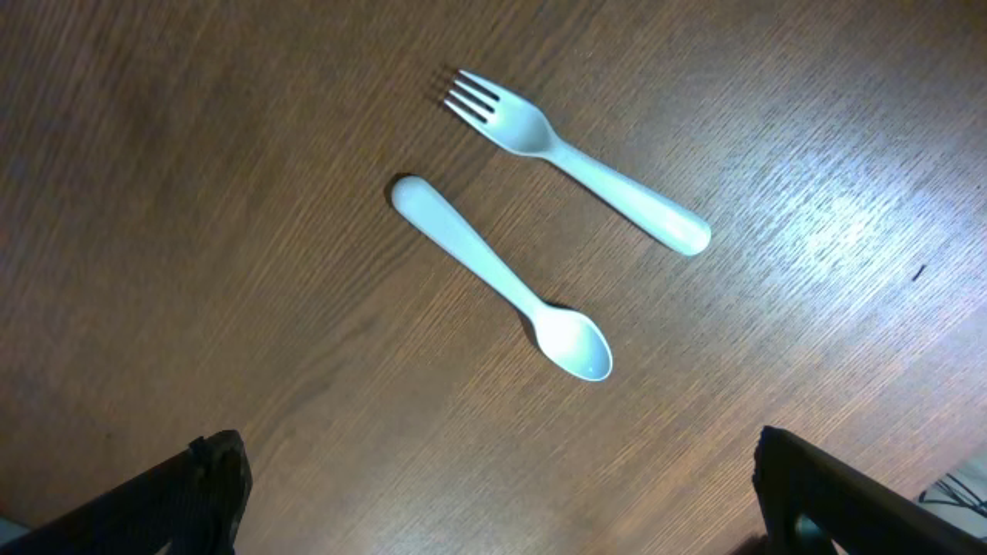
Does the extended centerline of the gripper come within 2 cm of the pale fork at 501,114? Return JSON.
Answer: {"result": false}
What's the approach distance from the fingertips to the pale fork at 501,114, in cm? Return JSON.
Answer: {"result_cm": 18.9}
